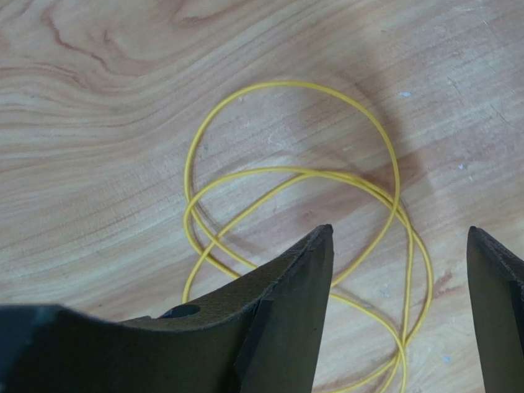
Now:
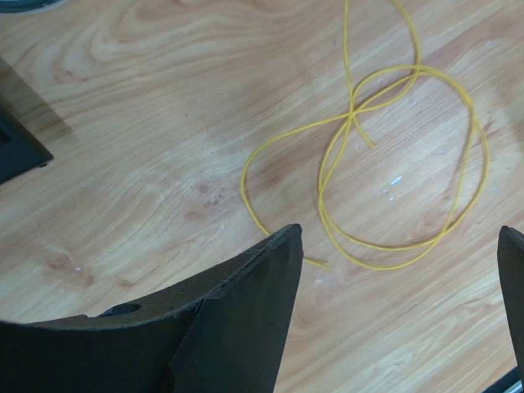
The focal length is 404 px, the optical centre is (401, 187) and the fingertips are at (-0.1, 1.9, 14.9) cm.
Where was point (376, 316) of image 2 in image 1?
out of view
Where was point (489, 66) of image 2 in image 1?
[461, 198]
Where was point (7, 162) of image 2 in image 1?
out of view
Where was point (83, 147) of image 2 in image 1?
out of view
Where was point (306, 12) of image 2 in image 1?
[160, 100]
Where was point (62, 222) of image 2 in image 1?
out of view
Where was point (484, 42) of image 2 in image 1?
[455, 164]
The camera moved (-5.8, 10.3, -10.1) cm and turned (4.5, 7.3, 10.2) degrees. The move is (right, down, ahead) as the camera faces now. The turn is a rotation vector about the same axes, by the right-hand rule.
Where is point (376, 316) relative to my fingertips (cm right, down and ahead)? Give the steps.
Match in image 1: out of view, so can't triangulate
Estimated depth: about 30.8 cm
Right of the camera = (x - centre x) * depth / focal length = (376 - 401) * 30.8 / 404 = -1.9 cm
Down from the camera = (y - centre y) * depth / focal length = (316 - 187) * 30.8 / 404 = 9.8 cm
From the fingertips = (right, down, depth) - fingertips = (-1.9, 9.8, 30.8) - (-0.1, 1.9, 14.9) = (-1.8, 7.9, 15.9) cm
Between the fingers? no
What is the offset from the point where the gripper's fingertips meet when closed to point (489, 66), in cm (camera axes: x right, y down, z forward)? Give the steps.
Match in image 1: (461, 198)
Lens distortion: small
Corrected for the turn = (461, 198) rotated by (-4.5, -7.3, -10.2) degrees = (413, 223)
Disparity in y = 223 - 66 = 157 px
Pixels from centre = 223 - 187 = 36 px
Depth = (focal length * move down - pixels from centre * move ahead) / disparity = (404 * 10.3 - 36 * (-10.1)) / 157 = (4161.2 - (-363.6)) / 157 = 4524.8 / 157 = 28.8 cm
Right of the camera = (x - centre x) * depth / focal length = (489 - 401) * 28.8 / 404 = 6.3 cm
Down from the camera = (y - centre y) * depth / focal length = (66 - 187) * 28.8 / 404 = -8.6 cm
From the fingertips = (right, down, depth) - fingertips = (6.3, -8.6, 28.8) - (-0.1, 1.9, 14.9) = (6.4, -10.5, 13.9) cm
Between the fingers? no
